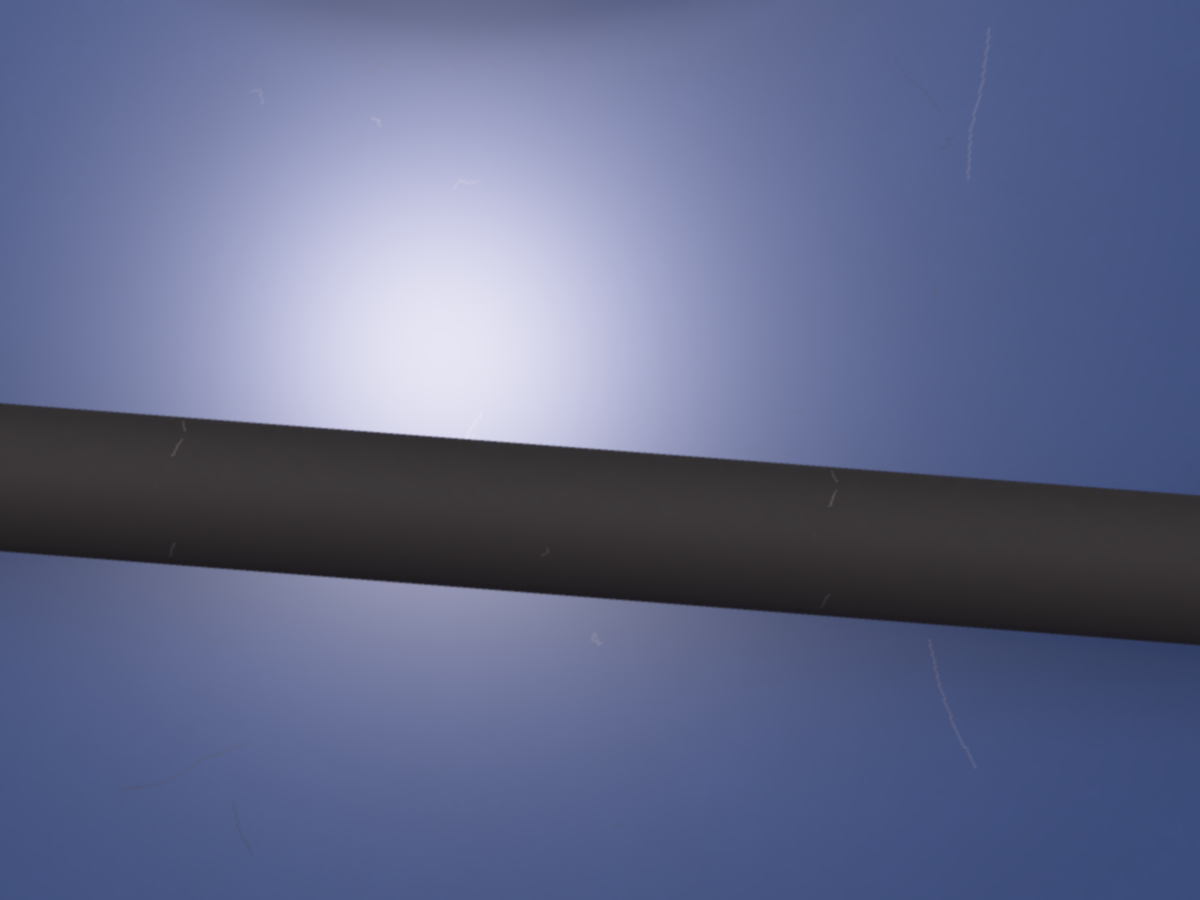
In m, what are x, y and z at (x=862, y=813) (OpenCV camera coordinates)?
(0.045, 0.062, 0.477)

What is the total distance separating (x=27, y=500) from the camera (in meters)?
0.461

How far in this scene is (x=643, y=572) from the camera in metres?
0.460

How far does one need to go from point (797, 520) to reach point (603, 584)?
3.4cm

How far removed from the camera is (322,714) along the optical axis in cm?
48.1

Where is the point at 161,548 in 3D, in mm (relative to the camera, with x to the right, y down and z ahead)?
(-73, 16, 464)

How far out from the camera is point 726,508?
45.8cm

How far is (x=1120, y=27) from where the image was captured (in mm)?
490

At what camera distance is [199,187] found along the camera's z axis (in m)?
0.490

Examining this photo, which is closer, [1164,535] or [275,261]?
[1164,535]

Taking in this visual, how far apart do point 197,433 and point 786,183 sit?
4.36 inches

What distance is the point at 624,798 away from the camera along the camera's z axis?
1.570 feet

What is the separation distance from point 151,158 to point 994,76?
0.148 m

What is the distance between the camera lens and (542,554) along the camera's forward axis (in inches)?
18.08

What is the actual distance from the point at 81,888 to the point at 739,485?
0.434 feet

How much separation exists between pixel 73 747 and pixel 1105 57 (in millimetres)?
215

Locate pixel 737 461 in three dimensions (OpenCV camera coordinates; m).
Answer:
(0.023, 0.002, 0.468)

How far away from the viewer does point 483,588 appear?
469 millimetres

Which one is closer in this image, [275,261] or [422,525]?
[422,525]

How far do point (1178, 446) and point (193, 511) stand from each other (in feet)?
0.551
